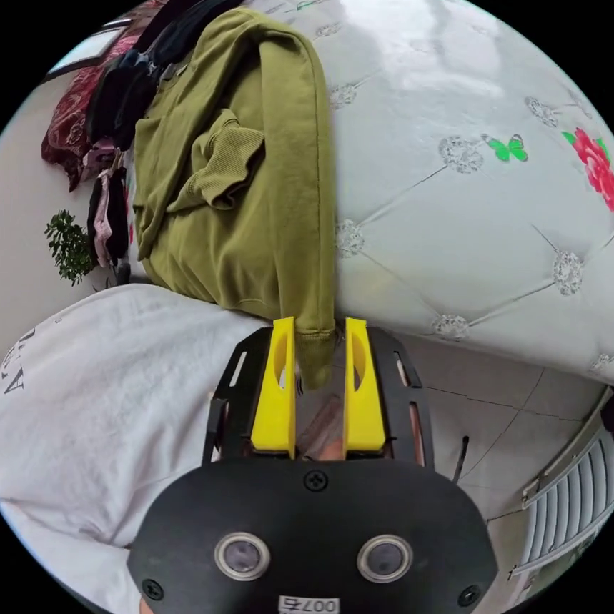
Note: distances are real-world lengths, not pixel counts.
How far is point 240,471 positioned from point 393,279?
0.161m

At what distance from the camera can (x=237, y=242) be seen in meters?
0.210

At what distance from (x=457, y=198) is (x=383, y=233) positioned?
0.217ft

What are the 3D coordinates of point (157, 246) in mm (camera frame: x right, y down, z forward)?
(-343, -148, 376)

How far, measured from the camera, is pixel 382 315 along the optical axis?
174 millimetres

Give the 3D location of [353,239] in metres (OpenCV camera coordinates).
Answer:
(0.039, -0.058, 0.164)

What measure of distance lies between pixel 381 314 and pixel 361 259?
2.04 inches

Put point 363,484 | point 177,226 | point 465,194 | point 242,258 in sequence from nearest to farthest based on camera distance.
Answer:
point 363,484, point 465,194, point 242,258, point 177,226

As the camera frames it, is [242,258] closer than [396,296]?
No

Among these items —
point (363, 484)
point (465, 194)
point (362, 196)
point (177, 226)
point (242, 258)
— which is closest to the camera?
point (363, 484)

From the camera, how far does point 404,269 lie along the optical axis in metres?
0.149

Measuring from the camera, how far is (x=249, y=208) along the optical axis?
198 mm

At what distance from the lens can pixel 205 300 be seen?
12.04 inches

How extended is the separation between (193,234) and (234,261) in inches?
4.01

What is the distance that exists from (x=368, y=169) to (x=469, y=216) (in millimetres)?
87

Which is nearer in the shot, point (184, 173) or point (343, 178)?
point (343, 178)

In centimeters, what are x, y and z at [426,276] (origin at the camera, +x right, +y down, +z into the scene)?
(9.4, -2.6, 14.2)

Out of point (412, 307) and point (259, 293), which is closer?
point (412, 307)

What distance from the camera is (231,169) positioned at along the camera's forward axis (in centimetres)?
18.9

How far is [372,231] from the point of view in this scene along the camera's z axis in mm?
153

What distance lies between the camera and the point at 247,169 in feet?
0.608

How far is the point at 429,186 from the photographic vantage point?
4.74 inches

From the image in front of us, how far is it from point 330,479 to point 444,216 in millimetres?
171
